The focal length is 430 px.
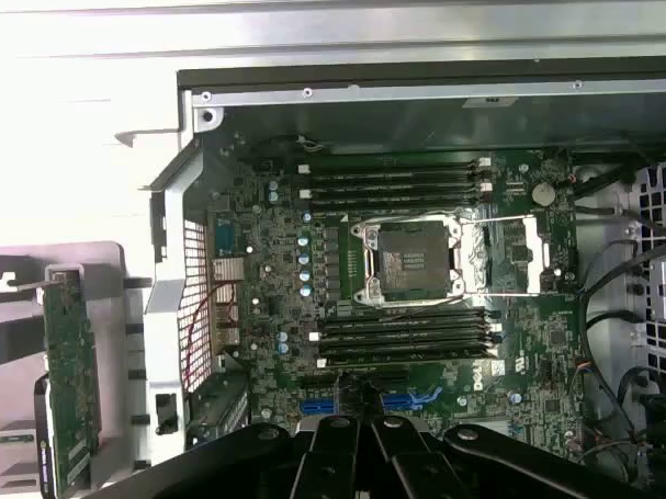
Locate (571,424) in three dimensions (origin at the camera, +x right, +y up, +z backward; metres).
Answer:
(0.205, -0.151, -0.362)

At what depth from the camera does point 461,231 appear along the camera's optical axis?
1.171 ft

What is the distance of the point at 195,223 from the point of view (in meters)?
0.295

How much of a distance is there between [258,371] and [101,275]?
0.510ft

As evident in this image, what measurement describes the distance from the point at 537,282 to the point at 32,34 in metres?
0.470

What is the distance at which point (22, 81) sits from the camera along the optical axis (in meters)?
0.381

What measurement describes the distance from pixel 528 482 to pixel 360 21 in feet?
1.277

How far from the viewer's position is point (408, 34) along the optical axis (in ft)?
1.255

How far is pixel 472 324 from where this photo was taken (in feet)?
1.176

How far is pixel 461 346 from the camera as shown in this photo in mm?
356

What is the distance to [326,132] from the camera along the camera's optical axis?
0.292m

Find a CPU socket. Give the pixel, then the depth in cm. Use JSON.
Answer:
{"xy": [417, 262], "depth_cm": 36.0}

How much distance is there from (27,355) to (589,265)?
468 millimetres

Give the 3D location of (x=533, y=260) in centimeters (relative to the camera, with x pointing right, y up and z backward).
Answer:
(14.8, -0.8, -31.5)

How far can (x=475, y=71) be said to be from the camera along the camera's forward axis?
216 mm

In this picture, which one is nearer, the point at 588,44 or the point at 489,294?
the point at 489,294

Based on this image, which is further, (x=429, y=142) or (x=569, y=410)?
(x=569, y=410)
